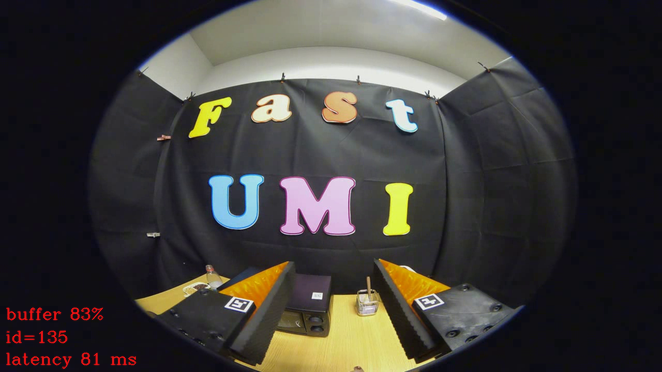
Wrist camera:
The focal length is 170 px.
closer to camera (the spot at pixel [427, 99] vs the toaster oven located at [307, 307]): toaster oven located at [307, 307]
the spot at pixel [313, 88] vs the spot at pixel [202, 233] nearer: spot at pixel [202, 233]
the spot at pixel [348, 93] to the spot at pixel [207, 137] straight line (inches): 37.8
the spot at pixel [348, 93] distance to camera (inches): 34.6
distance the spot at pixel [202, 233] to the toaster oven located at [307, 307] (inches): 31.6
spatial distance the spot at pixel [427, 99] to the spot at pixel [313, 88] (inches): 34.1
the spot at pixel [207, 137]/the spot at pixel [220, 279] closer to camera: spot at pixel [220, 279]
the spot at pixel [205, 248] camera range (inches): 28.2
